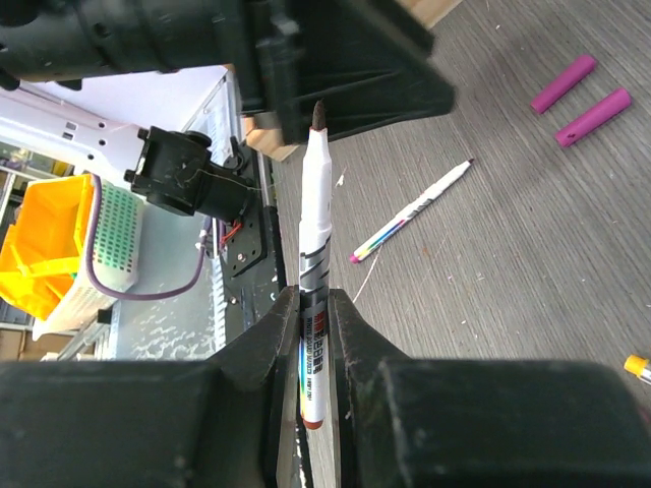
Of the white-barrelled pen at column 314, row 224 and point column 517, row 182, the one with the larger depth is point column 517, row 182.
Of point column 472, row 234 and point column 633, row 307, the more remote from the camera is point column 472, row 234.
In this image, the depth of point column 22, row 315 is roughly 3215 mm.
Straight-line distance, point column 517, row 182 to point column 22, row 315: 3939 mm.
